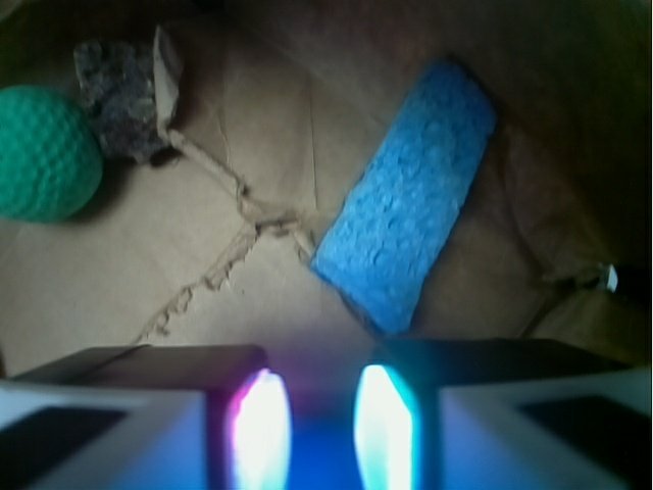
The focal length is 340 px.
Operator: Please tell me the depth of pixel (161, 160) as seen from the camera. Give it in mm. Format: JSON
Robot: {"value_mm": 119}
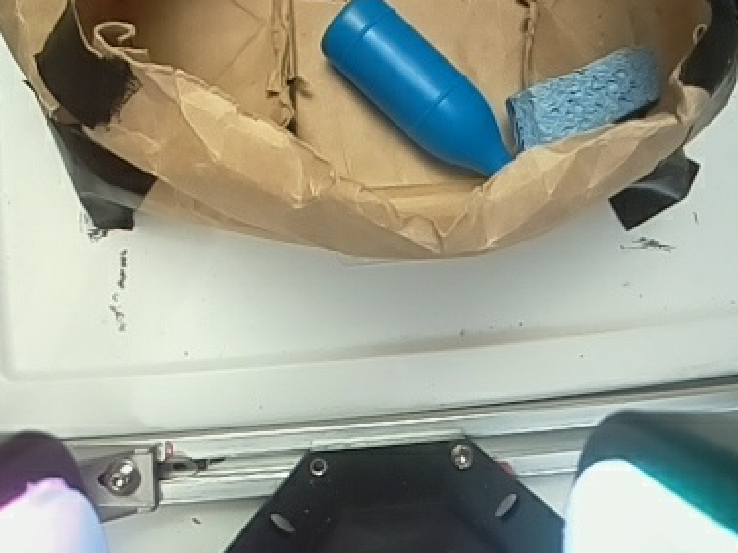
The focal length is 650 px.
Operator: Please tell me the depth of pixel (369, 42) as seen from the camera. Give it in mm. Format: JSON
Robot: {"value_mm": 267}
